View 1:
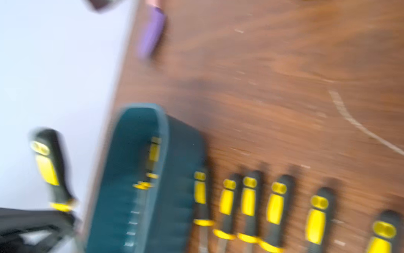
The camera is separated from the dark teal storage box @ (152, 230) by 26.5 centimeters.
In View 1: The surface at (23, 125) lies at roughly 60.7 centimeters from the camera.
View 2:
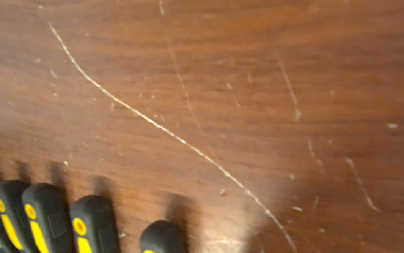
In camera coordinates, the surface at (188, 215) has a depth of 10.9 centimeters.
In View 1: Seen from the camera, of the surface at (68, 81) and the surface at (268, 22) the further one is the surface at (68, 81).
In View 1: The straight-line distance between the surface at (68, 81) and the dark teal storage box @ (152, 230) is 50.1 centimeters.
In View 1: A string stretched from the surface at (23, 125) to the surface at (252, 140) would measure 55.6 centimeters.
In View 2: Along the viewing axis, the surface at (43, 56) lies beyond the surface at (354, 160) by 6.7 centimeters.
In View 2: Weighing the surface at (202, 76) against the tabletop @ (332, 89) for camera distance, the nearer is the tabletop @ (332, 89).
